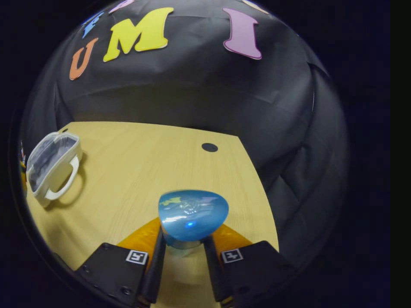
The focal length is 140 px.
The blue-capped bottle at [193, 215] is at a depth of 8.7 centimeters.
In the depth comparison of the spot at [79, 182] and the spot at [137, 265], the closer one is the spot at [137, 265].
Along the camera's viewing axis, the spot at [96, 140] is 42.3 centimeters out.
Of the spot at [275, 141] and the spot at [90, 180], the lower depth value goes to the spot at [90, 180].
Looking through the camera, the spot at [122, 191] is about 26.5 centimeters away.
